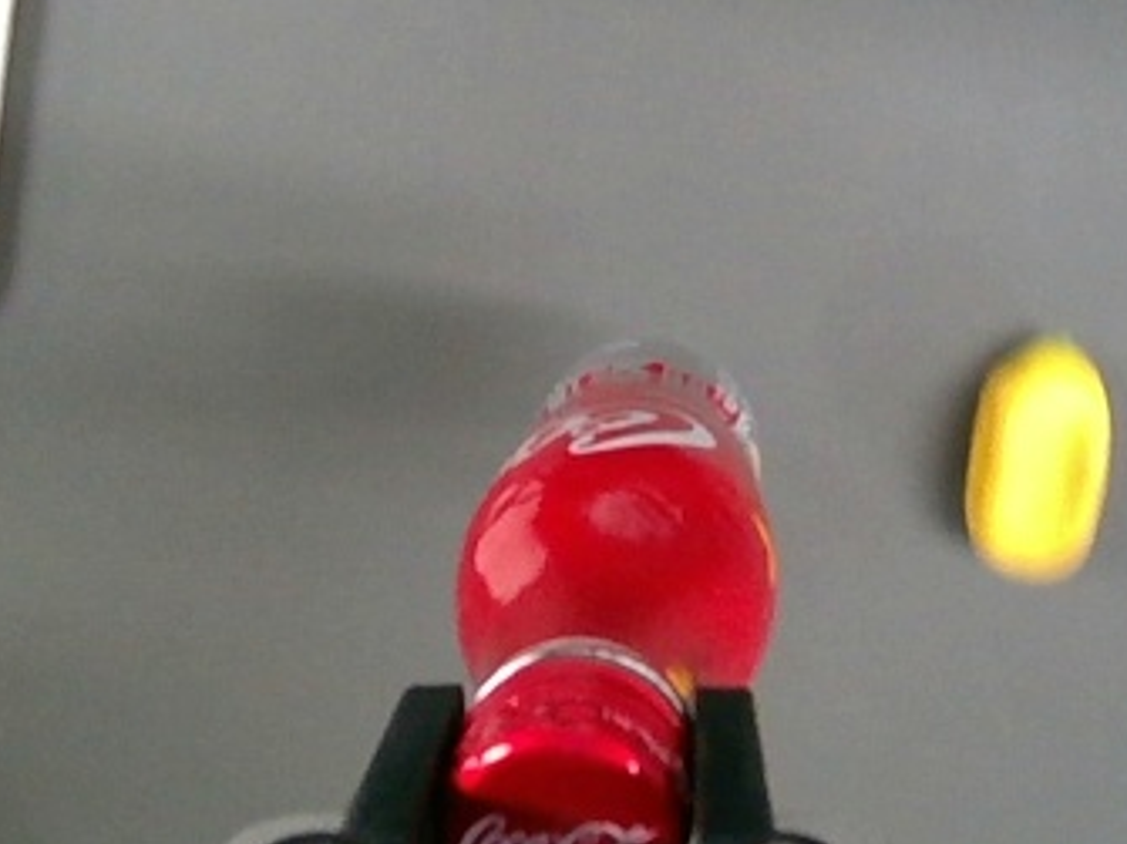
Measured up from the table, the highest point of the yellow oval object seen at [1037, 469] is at 0.045 meters.
